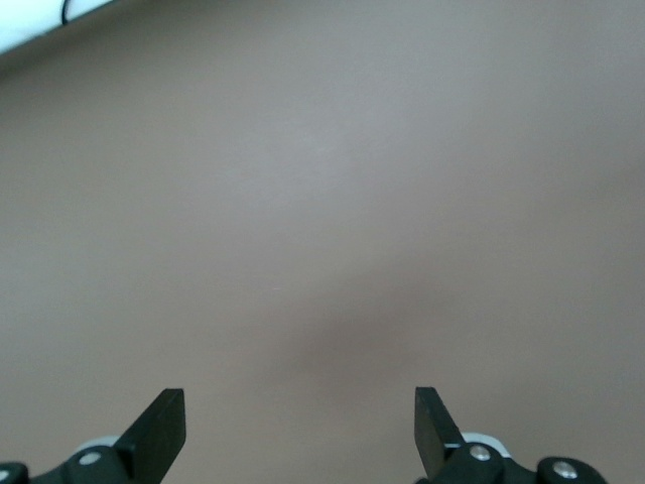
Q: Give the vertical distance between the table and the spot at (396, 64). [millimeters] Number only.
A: 0
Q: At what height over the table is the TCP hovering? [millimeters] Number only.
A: 401
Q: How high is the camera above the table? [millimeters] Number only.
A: 557
